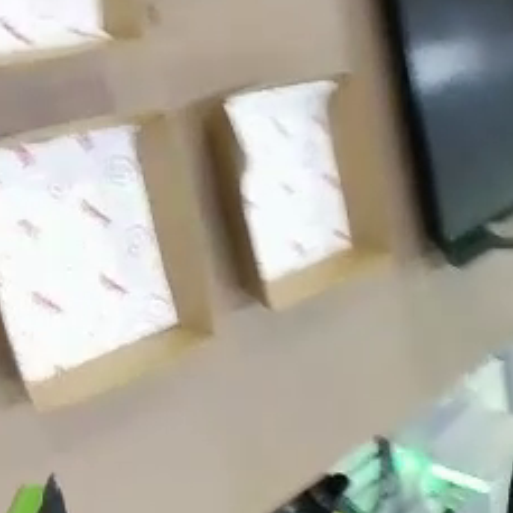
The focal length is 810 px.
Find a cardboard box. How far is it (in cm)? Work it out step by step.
Location: (90, 231)
Edges: (64, 126), (128, 382)
Size in the image = sqrt((128 - 64)^2 + (382 - 126)^2) = 264 px
True size ≈ 15.6 cm
Distance from the camera = focal length * true size / size in the image = 810 * 15.6 / 264 = 47.9 cm
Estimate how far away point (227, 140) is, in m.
0.520
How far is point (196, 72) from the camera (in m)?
0.525
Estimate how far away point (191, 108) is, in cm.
52.1
